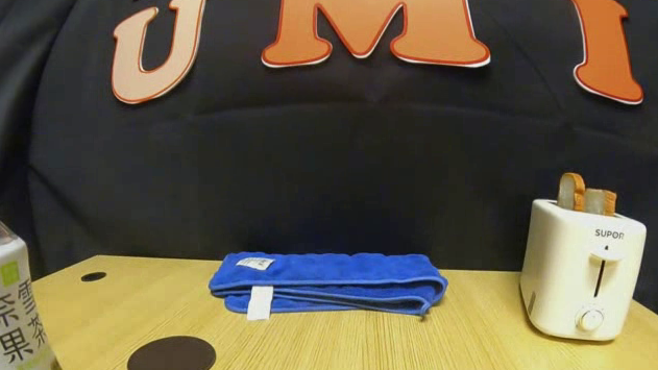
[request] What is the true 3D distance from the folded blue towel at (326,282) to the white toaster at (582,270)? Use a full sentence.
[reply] A straight line from the folded blue towel at (326,282) to the white toaster at (582,270) would be 32.6 centimetres long.
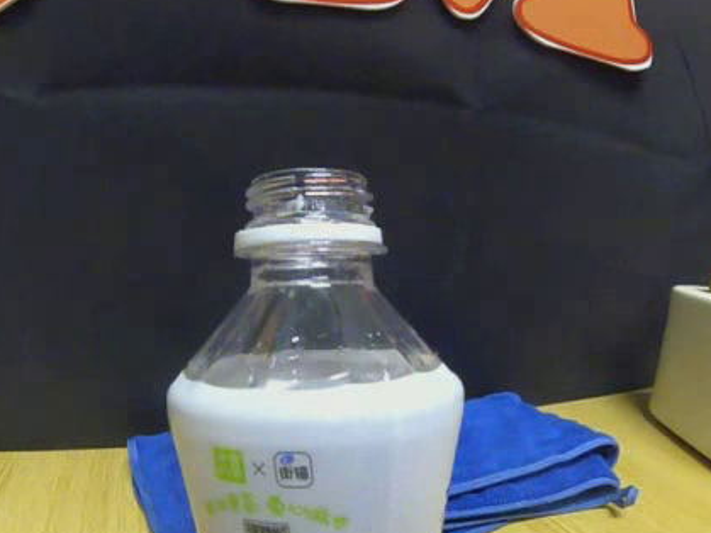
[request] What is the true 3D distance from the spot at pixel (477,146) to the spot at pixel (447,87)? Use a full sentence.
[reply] A straight line from the spot at pixel (477,146) to the spot at pixel (447,87) would be 5.9 centimetres long.
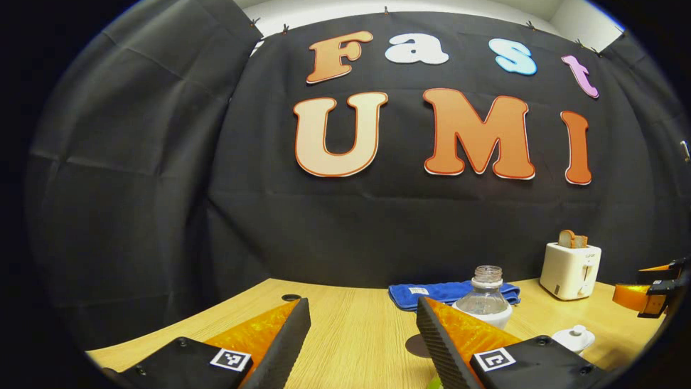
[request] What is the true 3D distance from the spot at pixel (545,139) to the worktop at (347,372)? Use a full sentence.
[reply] A straight line from the spot at pixel (545,139) to the worktop at (347,372) would be 86.3 centimetres long.
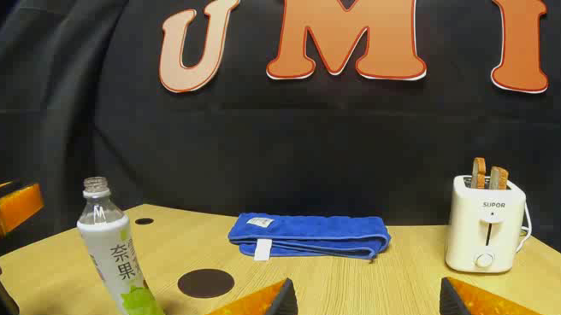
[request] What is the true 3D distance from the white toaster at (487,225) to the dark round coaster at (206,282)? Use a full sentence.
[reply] A straight line from the white toaster at (487,225) to the dark round coaster at (206,282) would be 45.7 centimetres long.
